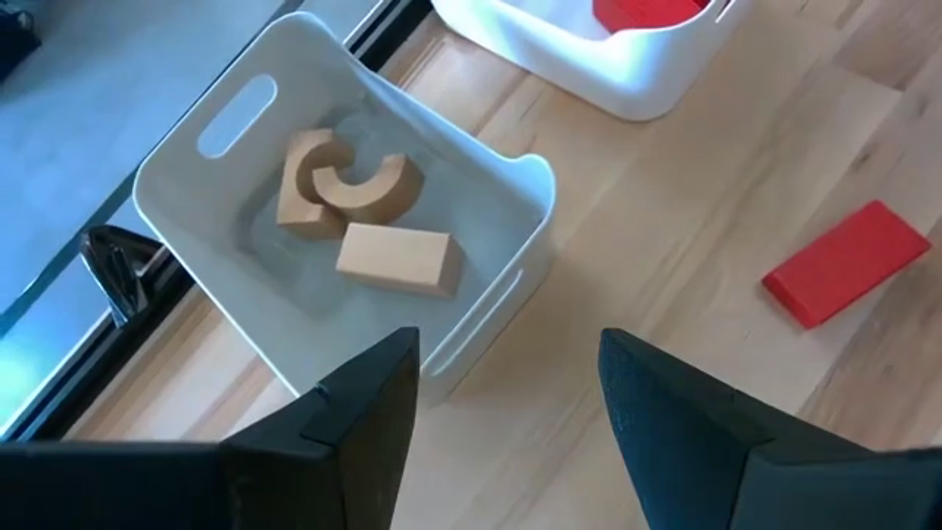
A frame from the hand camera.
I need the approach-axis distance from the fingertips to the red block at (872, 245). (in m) 0.111 meters
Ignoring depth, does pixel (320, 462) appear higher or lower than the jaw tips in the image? Lower
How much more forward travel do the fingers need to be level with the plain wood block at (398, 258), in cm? 14.7 centimeters
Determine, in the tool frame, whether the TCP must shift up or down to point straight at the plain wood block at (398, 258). Down
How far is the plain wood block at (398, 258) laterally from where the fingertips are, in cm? 5.2 centimeters to the left
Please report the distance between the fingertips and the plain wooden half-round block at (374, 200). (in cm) 18.5 centimeters
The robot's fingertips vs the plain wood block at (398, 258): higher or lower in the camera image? Lower
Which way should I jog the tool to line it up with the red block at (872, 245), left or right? Right
